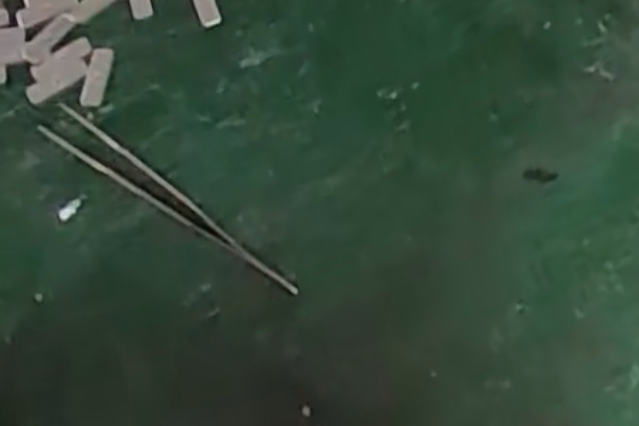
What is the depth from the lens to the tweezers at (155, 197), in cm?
35.7
